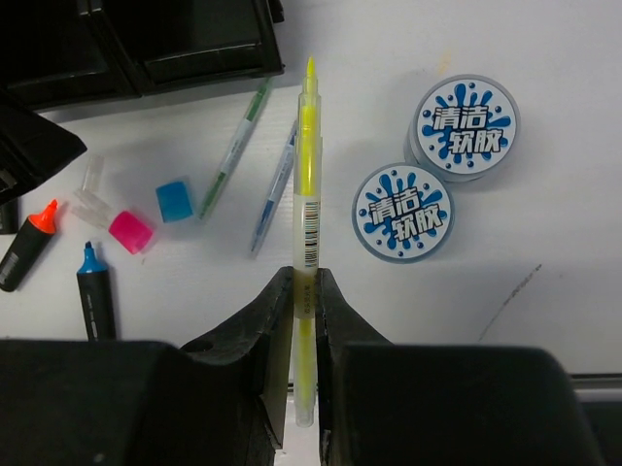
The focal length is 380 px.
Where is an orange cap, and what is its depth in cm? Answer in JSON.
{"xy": [42, 220], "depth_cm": 33.8}
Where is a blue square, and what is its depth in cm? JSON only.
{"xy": [173, 199], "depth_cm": 32.4}
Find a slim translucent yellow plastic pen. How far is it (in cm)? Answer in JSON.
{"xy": [307, 164], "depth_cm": 13.1}
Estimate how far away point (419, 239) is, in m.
0.237
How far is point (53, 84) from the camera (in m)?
0.303
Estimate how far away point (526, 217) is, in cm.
29.2
